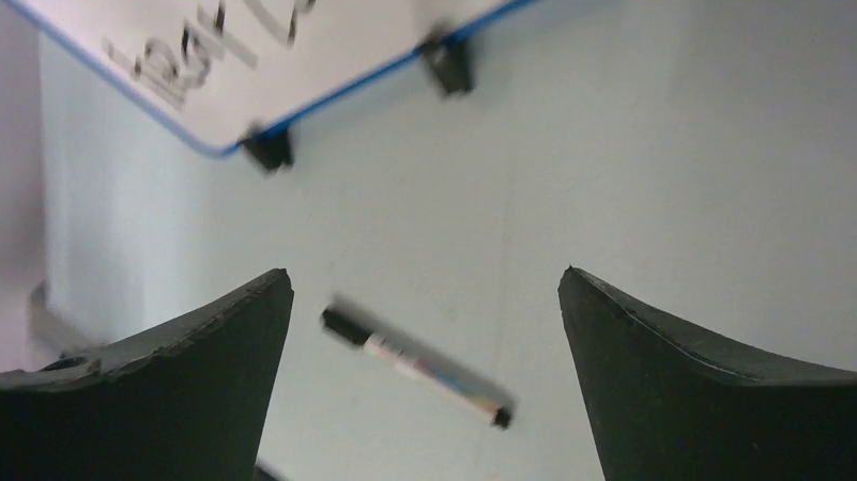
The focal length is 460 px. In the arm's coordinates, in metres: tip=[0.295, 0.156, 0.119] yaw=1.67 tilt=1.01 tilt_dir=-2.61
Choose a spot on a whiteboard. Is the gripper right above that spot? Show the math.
Whiteboard: at (232, 47)
Spot straight below the gripper: (539, 258)
Offset right in the picture ≈ -0.155 m
Offset up in the picture ≈ 0.119 m
Picture right, in the arm's axes = (cos(yaw), sin(yaw)) = (cos(1.67), sin(1.67)) = (-0.099, 0.995)
Picture up, in the arm's axes = (-sin(yaw), cos(yaw)) = (-0.995, -0.099)
Move = offset right · picture right + offset up · picture up = -0.155 · (-0.099, 0.995) + 0.119 · (-0.995, -0.099) = (-0.103, -0.166) m
Goal = tip + move = (0.295, 0.156) + (-0.103, -0.166) = (0.192, -0.010) m
Length of the move = √((-0.103)² + (-0.166)²) = 0.195 m
Lined up (within 0.02 m)? 0.195 ≥ 0.02, so no
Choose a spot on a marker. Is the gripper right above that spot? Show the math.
Marker: at (358, 336)
Spot straight below the gripper: (539, 258)
Offset right in the picture ≈ -0.125 m
Offset up in the picture ≈ -0.058 m
Picture right, in the arm's axes = (cos(yaw), sin(yaw)) = (cos(1.67), sin(1.67)) = (-0.099, 0.995)
Picture up, in the arm's axes = (-sin(yaw), cos(yaw)) = (-0.995, -0.099)
Move = offset right · picture right + offset up · picture up = -0.125 · (-0.099, 0.995) + (-0.058) · (-0.995, -0.099) = (0.070, -0.119) m
Goal = tip + move = (0.295, 0.156) + (0.070, -0.119) = (0.365, 0.037) m
Length of the move = √(0.070² + (-0.119)²) = 0.138 m
Lined up (within 0.02 m)? 0.138 ≥ 0.02, so no
